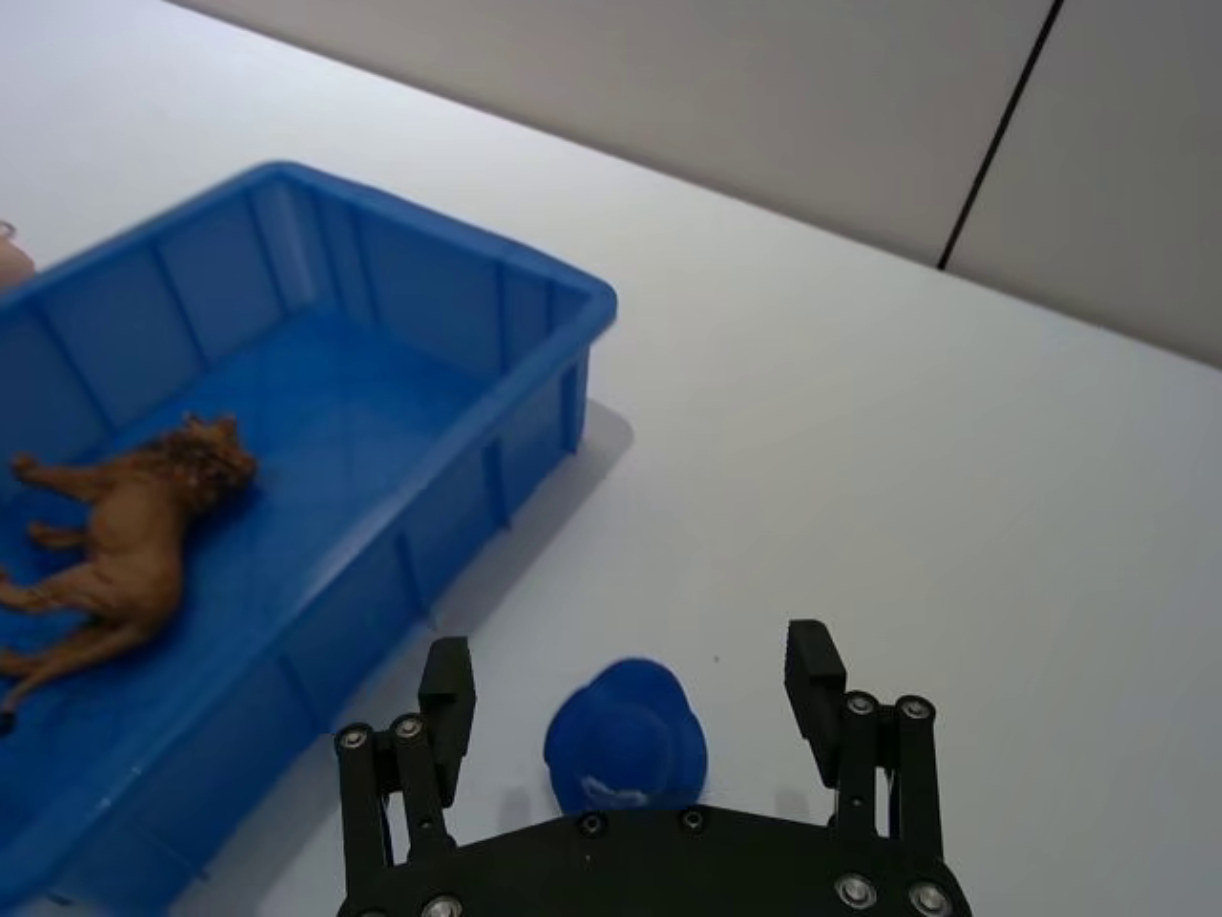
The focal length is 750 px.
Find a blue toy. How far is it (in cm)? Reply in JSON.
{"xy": [625, 742], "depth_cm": 18.9}
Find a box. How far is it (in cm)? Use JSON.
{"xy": [501, 281], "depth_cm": 29.4}
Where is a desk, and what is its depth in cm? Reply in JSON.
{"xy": [860, 440], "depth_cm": 33.1}
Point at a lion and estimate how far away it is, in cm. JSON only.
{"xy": [121, 545], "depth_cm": 23.7}
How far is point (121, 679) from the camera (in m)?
0.234
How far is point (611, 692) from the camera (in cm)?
21.6
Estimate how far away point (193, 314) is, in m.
0.311
